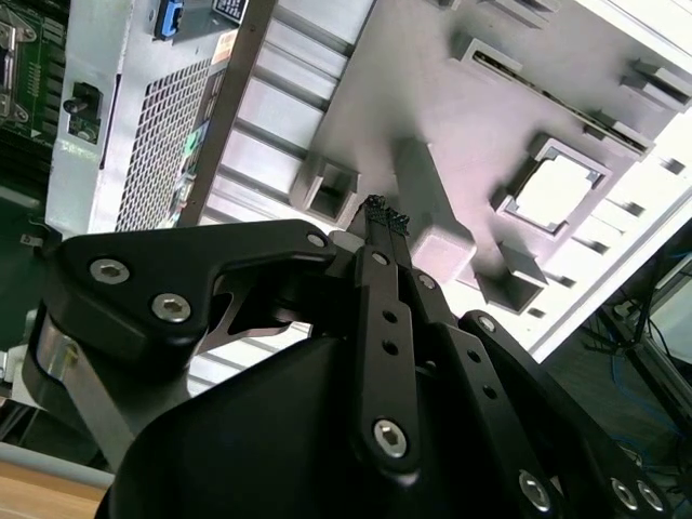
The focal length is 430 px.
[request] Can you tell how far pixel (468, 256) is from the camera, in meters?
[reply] 0.197 m
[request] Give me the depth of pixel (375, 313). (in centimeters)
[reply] 9.2 cm
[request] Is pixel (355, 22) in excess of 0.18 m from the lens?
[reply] Yes
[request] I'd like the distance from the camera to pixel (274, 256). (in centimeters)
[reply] 10.2 cm
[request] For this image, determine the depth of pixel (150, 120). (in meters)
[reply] 0.185 m
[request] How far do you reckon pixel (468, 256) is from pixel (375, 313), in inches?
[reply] 4.6 in
